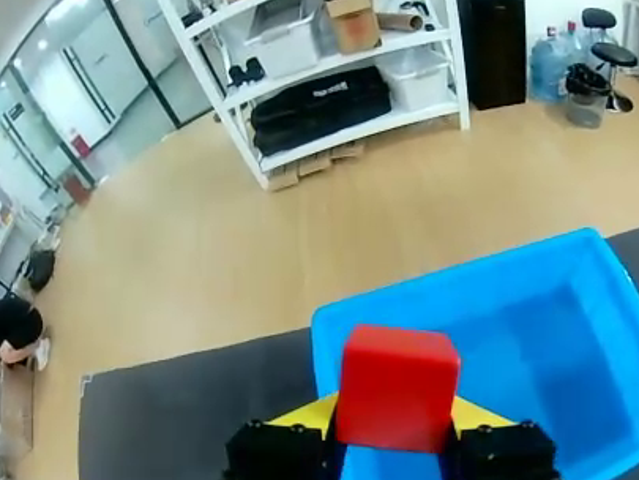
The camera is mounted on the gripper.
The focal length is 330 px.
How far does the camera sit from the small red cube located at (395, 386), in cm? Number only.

8.3

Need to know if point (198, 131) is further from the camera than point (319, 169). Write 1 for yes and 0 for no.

1

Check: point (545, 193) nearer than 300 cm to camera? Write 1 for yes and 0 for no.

1

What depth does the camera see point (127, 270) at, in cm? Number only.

189.9

